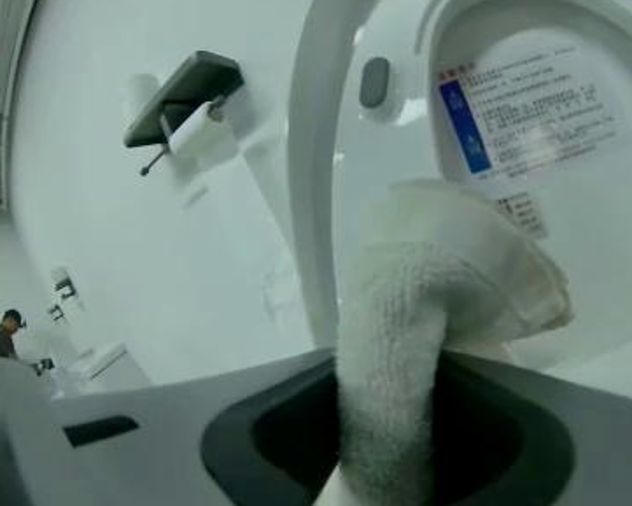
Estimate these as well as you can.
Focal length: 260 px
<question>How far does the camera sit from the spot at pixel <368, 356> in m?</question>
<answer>0.078 m.</answer>
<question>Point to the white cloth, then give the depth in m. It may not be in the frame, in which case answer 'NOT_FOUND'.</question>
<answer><415, 307>, 0.076 m</answer>
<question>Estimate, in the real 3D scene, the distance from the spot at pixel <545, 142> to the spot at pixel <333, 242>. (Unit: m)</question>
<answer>0.177 m.</answer>
